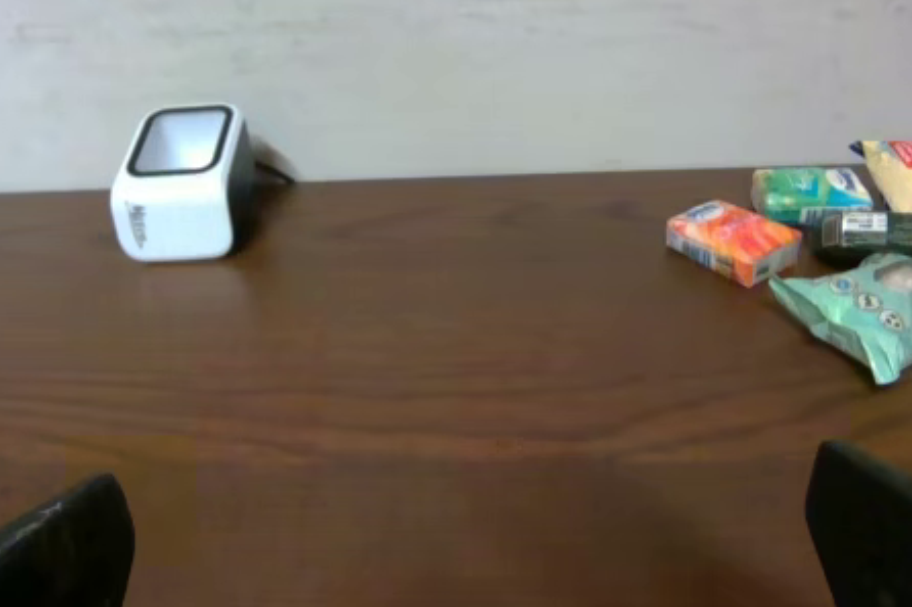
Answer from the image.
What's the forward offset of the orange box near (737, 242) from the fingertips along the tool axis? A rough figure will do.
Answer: 33 centimetres
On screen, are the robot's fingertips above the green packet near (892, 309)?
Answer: No
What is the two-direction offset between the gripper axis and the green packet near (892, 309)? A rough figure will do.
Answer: Right by 23 centimetres, then down by 9 centimetres
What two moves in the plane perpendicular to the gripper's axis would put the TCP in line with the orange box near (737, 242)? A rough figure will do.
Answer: Right by 18 centimetres, then down by 9 centimetres
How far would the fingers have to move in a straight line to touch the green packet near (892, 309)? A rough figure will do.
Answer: 35 centimetres
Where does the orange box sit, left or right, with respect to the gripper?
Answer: Right
